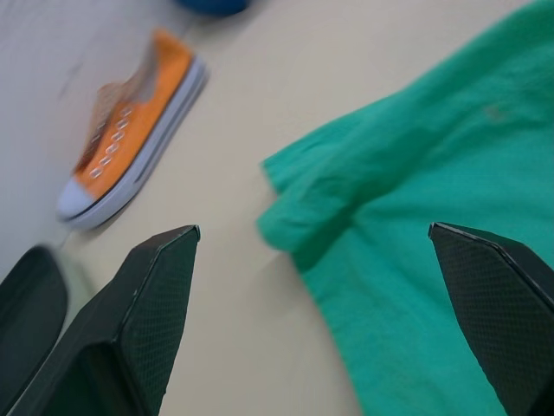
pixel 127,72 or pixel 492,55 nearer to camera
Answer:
pixel 492,55
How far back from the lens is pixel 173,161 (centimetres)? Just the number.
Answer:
42.8
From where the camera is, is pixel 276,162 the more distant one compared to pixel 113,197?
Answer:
nope
